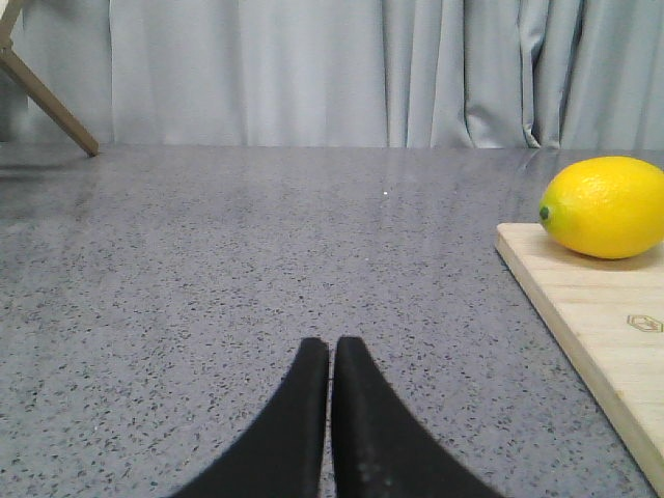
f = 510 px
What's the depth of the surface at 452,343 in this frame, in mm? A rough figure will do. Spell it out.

two hundred seventy-six millimetres

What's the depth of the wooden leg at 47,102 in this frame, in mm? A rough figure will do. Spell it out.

five hundred thirty-eight millimetres

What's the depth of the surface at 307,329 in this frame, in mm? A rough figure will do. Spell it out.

two hundred eighty-seven millimetres

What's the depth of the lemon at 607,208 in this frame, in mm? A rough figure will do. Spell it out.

three hundred millimetres

